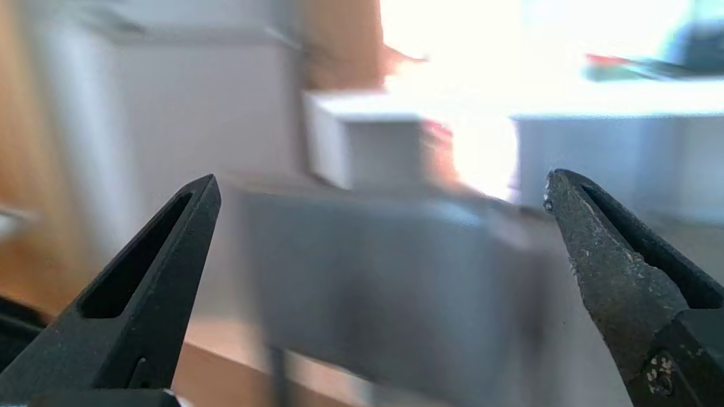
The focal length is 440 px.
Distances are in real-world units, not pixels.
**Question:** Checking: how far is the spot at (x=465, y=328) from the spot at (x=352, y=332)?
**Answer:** 14.4 cm.

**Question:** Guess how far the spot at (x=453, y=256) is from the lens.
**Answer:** 44.1 cm.

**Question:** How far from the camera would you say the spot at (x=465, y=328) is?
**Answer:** 46.1 cm.

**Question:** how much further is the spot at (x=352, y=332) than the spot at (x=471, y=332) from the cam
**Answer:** 7.7 cm.

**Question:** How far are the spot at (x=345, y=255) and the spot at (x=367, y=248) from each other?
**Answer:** 3.2 cm.

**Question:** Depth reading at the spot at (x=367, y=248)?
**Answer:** 48.7 cm.

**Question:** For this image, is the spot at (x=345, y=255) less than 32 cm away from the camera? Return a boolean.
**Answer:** False

